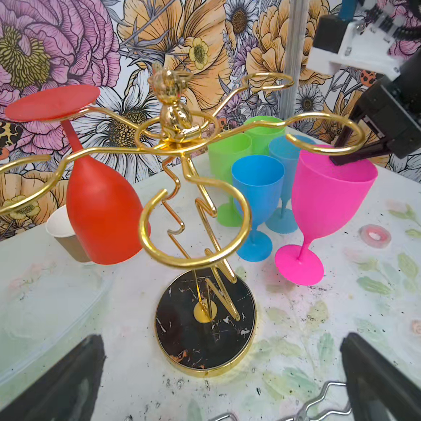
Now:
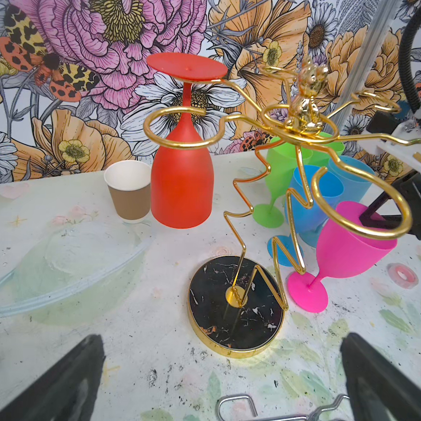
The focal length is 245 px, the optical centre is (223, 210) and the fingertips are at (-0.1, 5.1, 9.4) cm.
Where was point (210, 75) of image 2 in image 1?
[78, 105]
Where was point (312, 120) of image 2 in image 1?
[184, 126]
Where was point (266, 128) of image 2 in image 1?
[138, 149]
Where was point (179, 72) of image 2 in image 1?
[45, 114]
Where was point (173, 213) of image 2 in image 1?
[105, 251]
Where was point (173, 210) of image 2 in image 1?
[104, 248]
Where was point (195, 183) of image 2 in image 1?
[115, 216]
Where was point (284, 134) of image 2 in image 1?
[162, 149]
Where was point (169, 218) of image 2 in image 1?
[103, 257]
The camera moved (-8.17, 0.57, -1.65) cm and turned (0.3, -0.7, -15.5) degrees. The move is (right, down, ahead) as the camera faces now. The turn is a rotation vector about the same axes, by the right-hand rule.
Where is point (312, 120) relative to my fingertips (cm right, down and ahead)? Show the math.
In image 1: (184, 126)
Lens distortion: small
With the camera's turn undone = (184, 126) rotated by (-0.3, 0.7, 15.5) degrees = (211, 121)
Parallax in x = 211 - 312 = -101 px
Pixels from centre = 211 - 223 = -12 px
Depth = (focal length * move right - pixels from centre * move ahead) / parallax = (245 * (-8.17) - (-12) * (-1.65)) / (-101) = (-2001.65 - 19.8) / (-101) = -2021.45 / (-101) = 20.0 cm
Right of the camera ~ 7.3 cm
Down from the camera ~ -6.8 cm
From the fingertips = (right, down, depth) - fingertips = (7.3, -6.8, 20.0) - (-0.1, 5.1, 9.4) = (7.4, -11.9, 10.6) cm
Between the fingers? no
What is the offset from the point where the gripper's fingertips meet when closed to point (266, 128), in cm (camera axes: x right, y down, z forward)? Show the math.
In image 1: (138, 149)
Lens distortion: small
With the camera's turn undone = (138, 149) rotated by (-0.3, 0.7, 15.5) degrees = (161, 131)
Parallax in x = 161 - 266 = -105 px
Pixels from centre = 161 - 223 = -62 px
Depth = (focal length * move right - pixels from centre * move ahead) / parallax = (245 * (-8.17) - (-62) * (-1.65)) / (-105) = (-2001.65 - 102.3) / (-105) = -2103.95 / (-105) = 20.0 cm
Right of the camera ~ 3.5 cm
Down from the camera ~ -6.3 cm
From the fingertips = (right, down, depth) - fingertips = (3.5, -6.3, 20.0) - (-0.1, 5.1, 9.4) = (3.6, -11.4, 10.6) cm
Between the fingers? no
